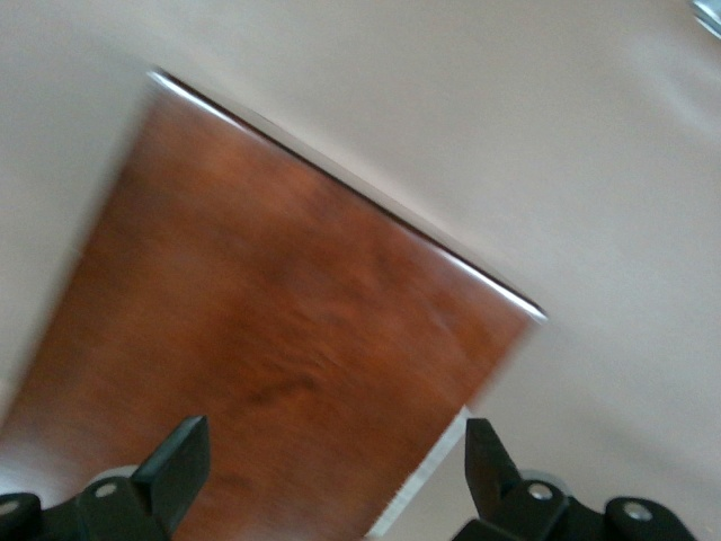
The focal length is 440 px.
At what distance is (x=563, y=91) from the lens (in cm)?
44.0

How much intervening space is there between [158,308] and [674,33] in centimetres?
53.0

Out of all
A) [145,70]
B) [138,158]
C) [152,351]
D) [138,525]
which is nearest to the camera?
[138,525]

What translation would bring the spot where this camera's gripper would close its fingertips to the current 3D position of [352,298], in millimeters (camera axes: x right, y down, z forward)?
(3, -49, 100)

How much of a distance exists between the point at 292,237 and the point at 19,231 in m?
0.383

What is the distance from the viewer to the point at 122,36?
16.27 inches

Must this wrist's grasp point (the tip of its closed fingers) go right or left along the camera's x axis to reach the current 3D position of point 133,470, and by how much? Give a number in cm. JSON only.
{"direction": "left", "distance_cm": 5.2}

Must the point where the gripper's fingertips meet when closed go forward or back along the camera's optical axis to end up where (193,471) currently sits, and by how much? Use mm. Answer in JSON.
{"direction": "back", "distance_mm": 26}

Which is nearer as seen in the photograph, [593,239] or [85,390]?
[85,390]

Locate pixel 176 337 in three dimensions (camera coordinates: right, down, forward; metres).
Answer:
(-0.115, 0.038, 0.267)

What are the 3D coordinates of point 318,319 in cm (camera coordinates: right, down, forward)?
(-2.8, 2.7, 26.7)

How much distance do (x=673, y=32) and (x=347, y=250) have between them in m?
0.424

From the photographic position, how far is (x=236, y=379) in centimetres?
27.6

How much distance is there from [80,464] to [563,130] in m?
0.509

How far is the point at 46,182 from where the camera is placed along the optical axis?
0.446m

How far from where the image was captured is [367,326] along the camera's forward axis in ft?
0.883

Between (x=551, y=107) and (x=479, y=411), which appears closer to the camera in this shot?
(x=551, y=107)

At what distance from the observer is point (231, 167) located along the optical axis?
0.242 m

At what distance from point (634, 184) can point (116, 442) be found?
20.91 inches

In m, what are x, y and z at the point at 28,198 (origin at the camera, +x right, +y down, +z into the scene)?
(-0.348, -0.079, 0.450)

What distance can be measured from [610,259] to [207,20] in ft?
1.597

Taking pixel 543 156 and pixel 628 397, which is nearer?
pixel 543 156

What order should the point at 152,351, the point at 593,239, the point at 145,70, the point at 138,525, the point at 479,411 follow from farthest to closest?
the point at 479,411 → the point at 593,239 → the point at 145,70 → the point at 152,351 → the point at 138,525

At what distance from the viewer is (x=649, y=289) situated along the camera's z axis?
498 mm

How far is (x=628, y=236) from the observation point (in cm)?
48.0

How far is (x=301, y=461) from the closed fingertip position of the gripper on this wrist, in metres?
0.148

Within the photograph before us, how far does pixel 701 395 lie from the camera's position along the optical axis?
0.537 meters
